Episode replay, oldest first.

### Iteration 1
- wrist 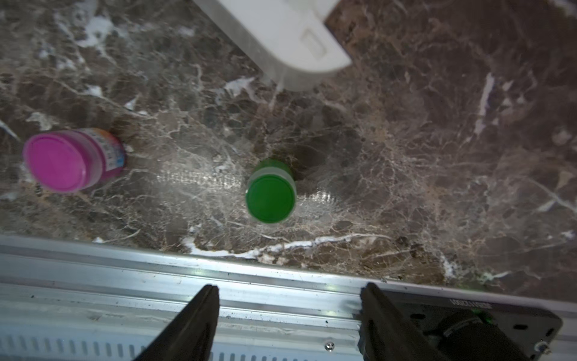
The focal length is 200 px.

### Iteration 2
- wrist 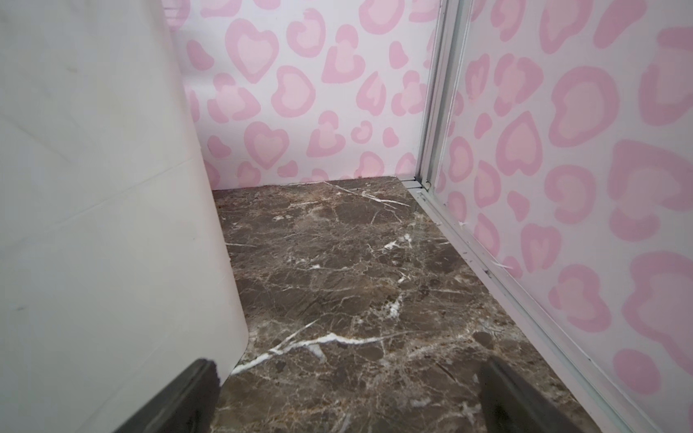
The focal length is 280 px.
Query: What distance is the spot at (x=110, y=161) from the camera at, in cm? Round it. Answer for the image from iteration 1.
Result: 13 centimetres
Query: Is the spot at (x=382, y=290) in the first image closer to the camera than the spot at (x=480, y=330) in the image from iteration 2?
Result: yes
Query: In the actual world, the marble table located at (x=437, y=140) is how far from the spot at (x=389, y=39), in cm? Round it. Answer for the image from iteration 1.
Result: 8 centimetres
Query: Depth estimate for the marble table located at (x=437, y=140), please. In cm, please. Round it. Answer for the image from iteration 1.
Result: 15 centimetres
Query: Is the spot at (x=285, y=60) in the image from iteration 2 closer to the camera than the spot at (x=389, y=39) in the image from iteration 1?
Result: no
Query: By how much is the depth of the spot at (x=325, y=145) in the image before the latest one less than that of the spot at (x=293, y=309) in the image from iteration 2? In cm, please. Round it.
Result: 11 centimetres
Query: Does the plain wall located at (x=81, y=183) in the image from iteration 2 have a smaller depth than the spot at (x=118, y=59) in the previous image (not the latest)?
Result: yes
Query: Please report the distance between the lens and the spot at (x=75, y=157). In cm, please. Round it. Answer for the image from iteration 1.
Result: 11 centimetres
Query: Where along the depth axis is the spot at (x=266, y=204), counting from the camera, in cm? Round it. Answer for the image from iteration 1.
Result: 13 centimetres
